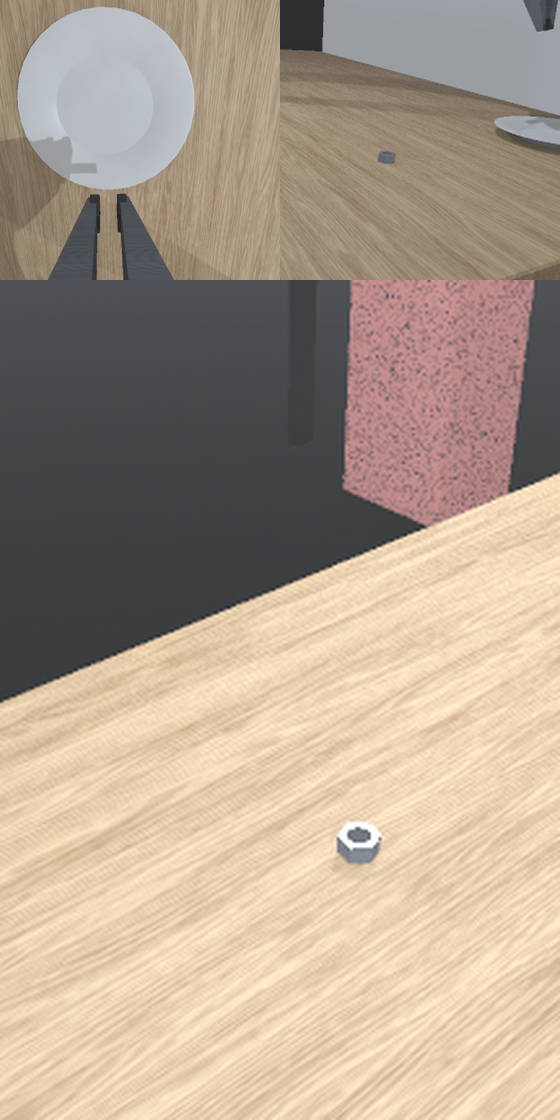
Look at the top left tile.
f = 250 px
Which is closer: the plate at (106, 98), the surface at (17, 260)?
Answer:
The plate at (106, 98)
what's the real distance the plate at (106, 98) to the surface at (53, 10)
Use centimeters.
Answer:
12 centimeters
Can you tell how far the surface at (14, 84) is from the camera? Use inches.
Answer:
12 inches
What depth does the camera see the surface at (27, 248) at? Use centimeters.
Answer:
38 centimeters
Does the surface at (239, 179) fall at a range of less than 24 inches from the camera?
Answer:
Yep
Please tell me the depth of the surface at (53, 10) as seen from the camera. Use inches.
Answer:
11 inches
